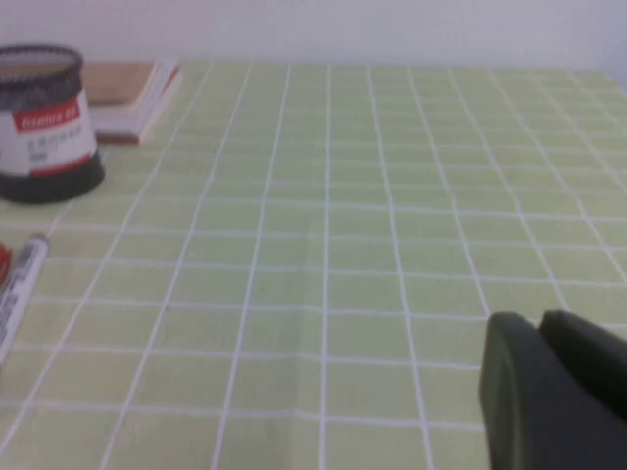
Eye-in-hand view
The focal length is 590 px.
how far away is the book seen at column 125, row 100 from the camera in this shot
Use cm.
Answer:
54.0
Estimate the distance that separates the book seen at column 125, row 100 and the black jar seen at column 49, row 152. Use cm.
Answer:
13.1
